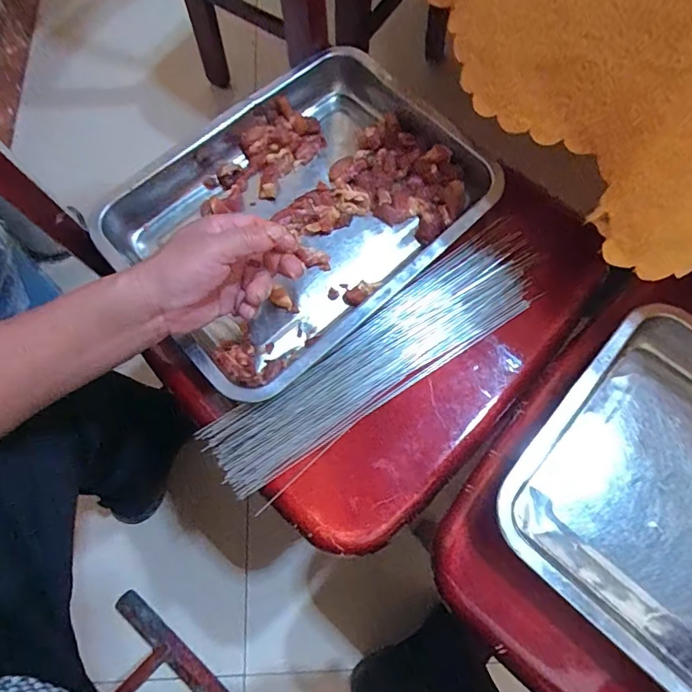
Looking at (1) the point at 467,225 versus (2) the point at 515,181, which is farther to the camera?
(2) the point at 515,181

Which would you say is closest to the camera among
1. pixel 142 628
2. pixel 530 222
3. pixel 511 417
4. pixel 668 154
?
pixel 668 154

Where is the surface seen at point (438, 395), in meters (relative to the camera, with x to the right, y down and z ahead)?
(0.087, 0.046, 0.447)

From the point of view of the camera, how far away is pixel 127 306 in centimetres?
33.9

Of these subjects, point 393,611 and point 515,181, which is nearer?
point 515,181

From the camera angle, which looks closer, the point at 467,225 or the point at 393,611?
the point at 467,225

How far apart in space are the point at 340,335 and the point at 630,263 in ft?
0.830

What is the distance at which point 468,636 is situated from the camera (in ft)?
2.386

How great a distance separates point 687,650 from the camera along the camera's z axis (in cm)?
38.0

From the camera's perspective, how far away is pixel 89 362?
0.349 m

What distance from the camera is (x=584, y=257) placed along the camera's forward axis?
48.4cm

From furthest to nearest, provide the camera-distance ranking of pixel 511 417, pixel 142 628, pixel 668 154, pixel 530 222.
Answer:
pixel 142 628
pixel 530 222
pixel 511 417
pixel 668 154

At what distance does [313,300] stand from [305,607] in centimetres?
55.5

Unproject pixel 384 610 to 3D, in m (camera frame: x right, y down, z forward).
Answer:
(0.060, 0.419, 0.760)

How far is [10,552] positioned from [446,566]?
36.7cm

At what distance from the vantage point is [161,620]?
743 millimetres

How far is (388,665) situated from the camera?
0.734 metres

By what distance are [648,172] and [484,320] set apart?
0.582 ft

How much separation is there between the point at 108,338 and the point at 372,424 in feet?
0.745

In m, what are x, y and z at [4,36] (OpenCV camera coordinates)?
(-0.609, -0.551, 0.853)

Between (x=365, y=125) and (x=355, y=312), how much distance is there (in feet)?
0.825

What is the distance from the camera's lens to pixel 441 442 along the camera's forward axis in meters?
0.433

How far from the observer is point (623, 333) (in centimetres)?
41.9
